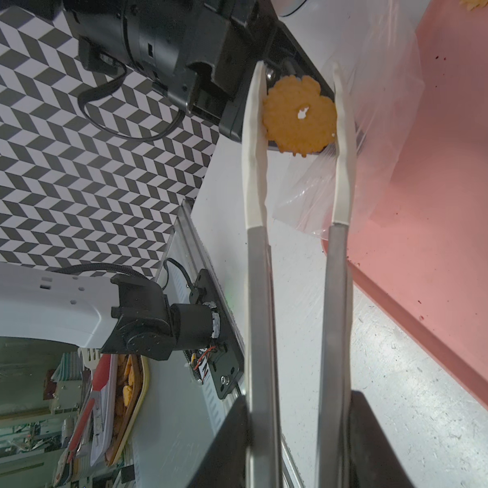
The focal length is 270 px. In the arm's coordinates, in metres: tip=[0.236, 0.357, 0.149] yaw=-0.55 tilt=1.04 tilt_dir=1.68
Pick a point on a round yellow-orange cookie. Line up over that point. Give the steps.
Round yellow-orange cookie: pixel (298, 117)
Going straight down, the gripper lands at: (433, 378)
Offset right in the image ~ 0.008 m (as if seen from straight overhead; perspective puts the point's pixel left of the landing spot)
Offset up in the image ~ 0.106 m
Image right, in the arm's axes = (cos(yaw), sin(yaw)) = (cos(-0.55), sin(-0.55)) = (0.853, -0.523)
Image up, in the arm's axes = (-sin(yaw), cos(yaw)) = (0.523, 0.853)
Move = offset right * image right + offset up * image up = 0.008 * (0.853, -0.523) + 0.106 * (0.523, 0.853) = (0.062, 0.086) m
New position = tip + move = (0.236, 0.357) + (0.062, 0.086) = (0.298, 0.443) m
Distance to move = sqrt(0.062**2 + 0.086**2) = 0.106 m
Lined up before the move (within 0.02 m)? 0.106 >= 0.02, so no
